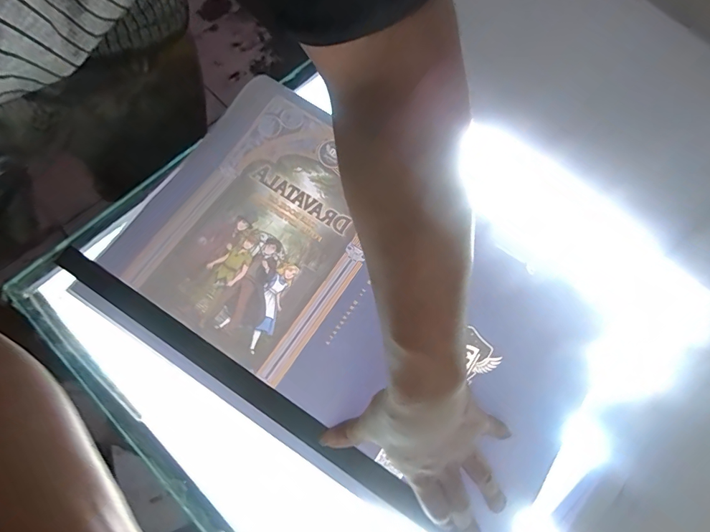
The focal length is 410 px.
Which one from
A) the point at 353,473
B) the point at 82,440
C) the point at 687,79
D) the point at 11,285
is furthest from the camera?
the point at 687,79

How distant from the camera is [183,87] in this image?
1.856 feet

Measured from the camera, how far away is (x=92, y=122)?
509 millimetres

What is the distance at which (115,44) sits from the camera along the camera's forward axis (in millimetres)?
462

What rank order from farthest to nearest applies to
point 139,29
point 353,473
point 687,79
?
point 687,79
point 139,29
point 353,473

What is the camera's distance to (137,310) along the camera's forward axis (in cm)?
40.2

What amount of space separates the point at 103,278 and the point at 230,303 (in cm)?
12.9

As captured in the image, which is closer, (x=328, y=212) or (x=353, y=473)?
(x=353, y=473)

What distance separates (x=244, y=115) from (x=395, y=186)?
0.312 meters

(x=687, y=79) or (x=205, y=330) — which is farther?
(x=687, y=79)

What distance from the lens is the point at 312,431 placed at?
37.4 cm

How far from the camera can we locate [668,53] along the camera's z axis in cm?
55.1

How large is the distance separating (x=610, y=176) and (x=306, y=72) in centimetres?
53.6

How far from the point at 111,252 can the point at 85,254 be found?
0.023 metres

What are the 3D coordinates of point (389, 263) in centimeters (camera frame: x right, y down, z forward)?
(2.2, -0.1, 26.2)

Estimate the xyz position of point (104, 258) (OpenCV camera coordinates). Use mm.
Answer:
(-254, -6, 419)

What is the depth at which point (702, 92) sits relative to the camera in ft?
1.781

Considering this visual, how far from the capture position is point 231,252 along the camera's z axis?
425 mm

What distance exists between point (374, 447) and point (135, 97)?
0.498 m

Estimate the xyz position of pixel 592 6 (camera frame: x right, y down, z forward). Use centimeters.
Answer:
(33.4, -36.6, 59.0)

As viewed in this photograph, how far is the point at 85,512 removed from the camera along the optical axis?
0.230 m

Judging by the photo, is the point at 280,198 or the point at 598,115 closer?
the point at 280,198

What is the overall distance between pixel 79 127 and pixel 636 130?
774mm
